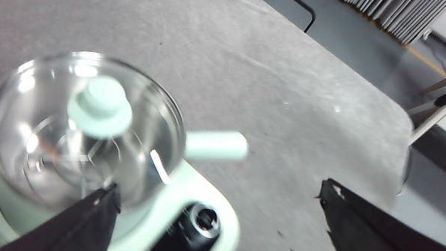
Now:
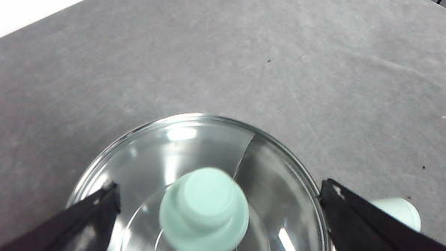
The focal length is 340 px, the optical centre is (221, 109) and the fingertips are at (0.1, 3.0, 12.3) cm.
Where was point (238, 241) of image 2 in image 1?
[123, 130]
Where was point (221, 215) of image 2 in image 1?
[114, 106]
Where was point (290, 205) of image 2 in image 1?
[164, 133]
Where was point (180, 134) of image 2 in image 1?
[84, 72]
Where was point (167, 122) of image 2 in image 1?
[78, 56]
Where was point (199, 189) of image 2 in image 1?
[100, 89]
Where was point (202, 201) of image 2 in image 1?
[102, 96]
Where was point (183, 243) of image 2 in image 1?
[85, 124]
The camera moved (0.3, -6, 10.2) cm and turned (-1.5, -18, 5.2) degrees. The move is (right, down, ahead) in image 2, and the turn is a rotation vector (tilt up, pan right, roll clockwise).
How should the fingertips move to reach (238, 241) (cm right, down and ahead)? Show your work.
Match in image 1: (123, 130)
Lens distortion: small
With the camera's turn undone = (123, 130) rotated by (1.5, 18, -5.2) degrees = (234, 124)
Shift in y = 124 - 241 = -117 px
Pixels from centre = 124 - 109 = 15 px
Depth = (focal length · move down - pixels from centre · move ahead) / shift = (340 · (-6) - 15 · 10.2) / (-117) = (-2040 - 153) / (-117) = -2193 / (-117) = 18.7 cm
Right of the camera = (x - centre x) · depth / focal length = (238 - 221) · 18.7 / 340 = 0.9 cm
Down from the camera = (y - centre y) · depth / focal length = (241 - 109) · 18.7 / 340 = 7.3 cm
Offset = (right, down, depth) - fingertips = (0.9, 7.3, 18.7) - (0.1, 3.0, 12.3) = (0.8, 4.3, 6.4) cm
Would the fingertips close on that exact spot? no
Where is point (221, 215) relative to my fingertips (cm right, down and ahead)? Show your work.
Match in image 1: (114, 106)
Lens distortion: small
With the camera's turn undone = (114, 106) rotated by (1.5, 18, -5.2) degrees = (224, 102)
Shift in y = 102 - 215 = -113 px
Pixels from centre = 102 - 109 = -7 px
Depth = (focal length · move down - pixels from centre · move ahead) / shift = (340 · (-6) - (-7) · 10.2) / (-113) = (-2040 - (-71.4)) / (-113) = -1968.6 / (-113) = 17.4 cm
Right of the camera = (x - centre x) · depth / focal length = (221 - 221) · 17.4 / 340 = 0.0 cm
Down from the camera = (y - centre y) · depth / focal length = (215 - 109) · 17.4 / 340 = 5.4 cm
Offset = (right, down, depth) - fingertips = (0.0, 5.4, 17.4) - (0.1, 3.0, 12.3) = (-0.1, 2.4, 5.1) cm
Would the fingertips close on that exact spot? no
